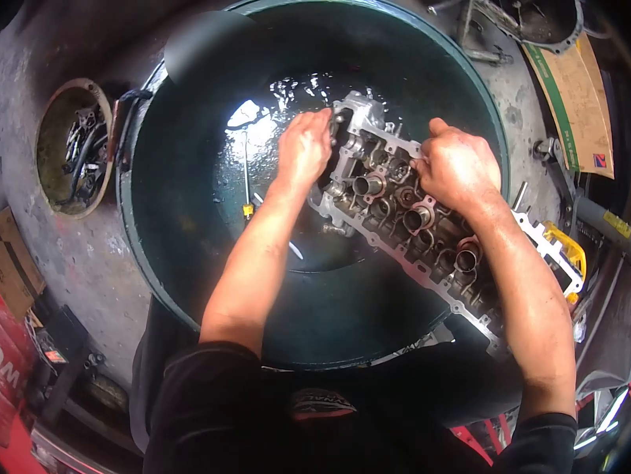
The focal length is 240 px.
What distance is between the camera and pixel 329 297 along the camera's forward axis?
52.3 centimetres

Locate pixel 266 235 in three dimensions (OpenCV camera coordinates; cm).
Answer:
(-6.6, -0.2, 32.1)

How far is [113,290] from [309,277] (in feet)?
2.152

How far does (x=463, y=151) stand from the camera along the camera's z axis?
8.75 inches

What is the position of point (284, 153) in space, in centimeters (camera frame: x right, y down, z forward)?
(-4.6, -12.9, 35.9)

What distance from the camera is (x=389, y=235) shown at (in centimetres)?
38.2

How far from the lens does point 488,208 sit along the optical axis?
0.210 m

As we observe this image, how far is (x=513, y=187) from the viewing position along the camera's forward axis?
0.595 meters

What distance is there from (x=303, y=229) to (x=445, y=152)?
1.224ft

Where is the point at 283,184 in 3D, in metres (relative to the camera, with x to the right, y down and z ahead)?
(-0.046, -0.077, 0.350)

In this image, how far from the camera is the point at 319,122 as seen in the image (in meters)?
0.330

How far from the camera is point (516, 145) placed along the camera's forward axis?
52.6 centimetres

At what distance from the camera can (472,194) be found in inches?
8.69

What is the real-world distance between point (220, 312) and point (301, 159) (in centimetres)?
23.2

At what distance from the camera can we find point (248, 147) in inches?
18.15

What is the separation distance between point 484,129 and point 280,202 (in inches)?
13.25

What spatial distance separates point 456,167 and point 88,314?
115.9 cm
